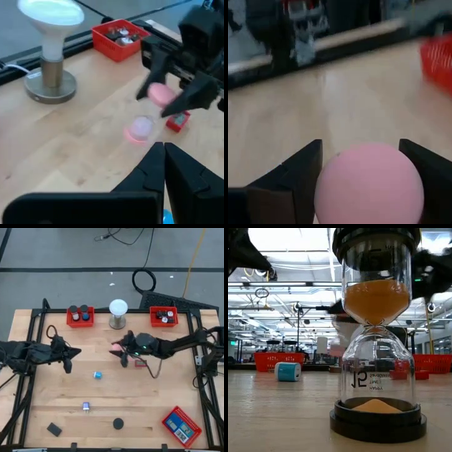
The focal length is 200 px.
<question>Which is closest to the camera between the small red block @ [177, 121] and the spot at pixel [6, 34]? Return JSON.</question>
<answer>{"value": "small red block @ [177, 121]"}</answer>
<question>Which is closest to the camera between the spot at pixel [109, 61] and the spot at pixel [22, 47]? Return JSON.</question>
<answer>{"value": "spot at pixel [109, 61]"}</answer>
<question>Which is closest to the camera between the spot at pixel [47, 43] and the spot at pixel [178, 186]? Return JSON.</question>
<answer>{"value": "spot at pixel [178, 186]"}</answer>
